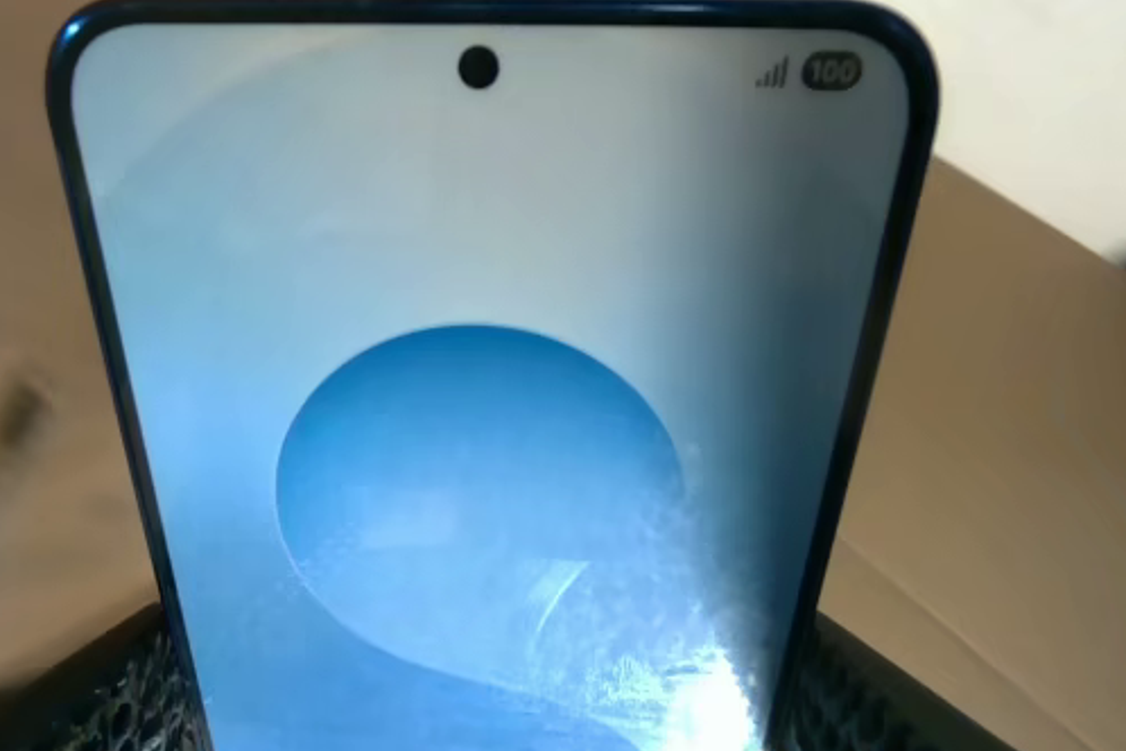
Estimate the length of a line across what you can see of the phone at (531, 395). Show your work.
Physical size ~ 7.5 cm
Edges: (116, 395), (867, 395)
Apparent size = 867 - 116 = 751 px
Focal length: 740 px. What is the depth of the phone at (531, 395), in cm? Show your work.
Distance = focal length * physical size / apparent size = 740 * 7.5 / 751 = 7.4 cm
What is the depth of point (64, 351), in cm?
27.7
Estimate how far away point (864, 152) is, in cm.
6.3
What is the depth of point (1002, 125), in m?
0.69
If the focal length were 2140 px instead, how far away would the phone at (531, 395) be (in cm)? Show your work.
Distance = focal length * physical size / apparent size = 2140 * 7.5 / 751 = 21.4 cm
